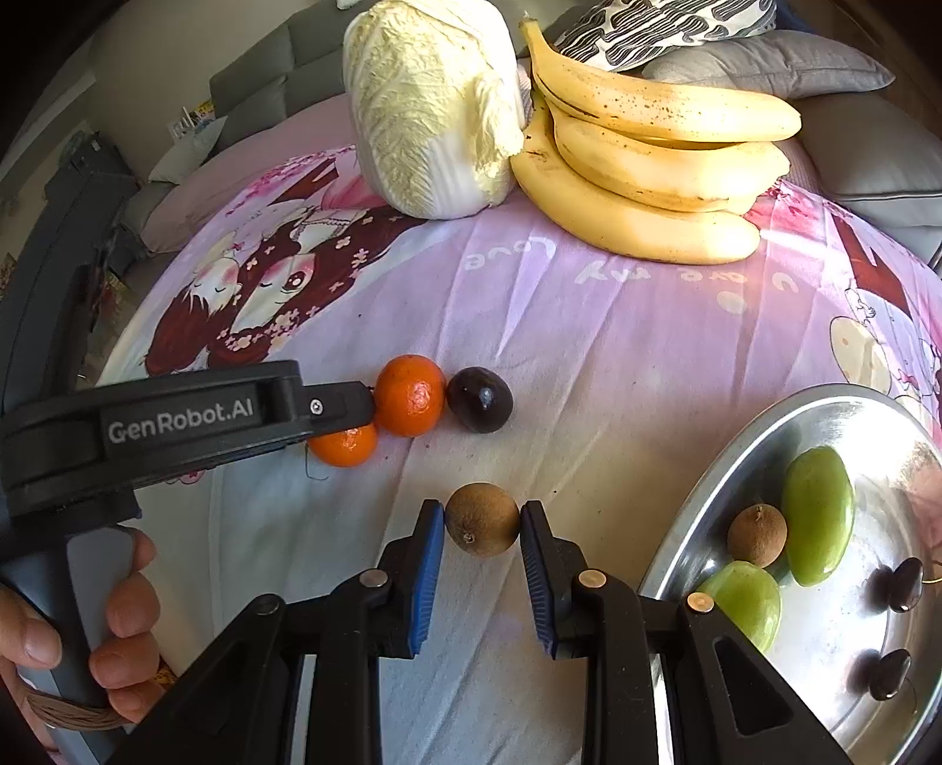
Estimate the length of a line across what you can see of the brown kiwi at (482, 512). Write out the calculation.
Physical size ~ 2.6 cm
Edge pixels: (482, 482), (482, 557)
Size in the image = 557 - 482 = 75 px
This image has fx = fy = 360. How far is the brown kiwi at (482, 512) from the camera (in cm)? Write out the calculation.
Distance = focal length * physical size / size in the image = 360 * 2.6 / 75 = 12.5 cm
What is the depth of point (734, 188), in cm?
13.6
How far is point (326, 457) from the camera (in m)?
0.150
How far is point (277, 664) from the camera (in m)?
0.052
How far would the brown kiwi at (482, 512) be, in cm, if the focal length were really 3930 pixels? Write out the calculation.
Distance = focal length * physical size / size in the image = 3930 * 2.6 / 75 = 136.2 cm
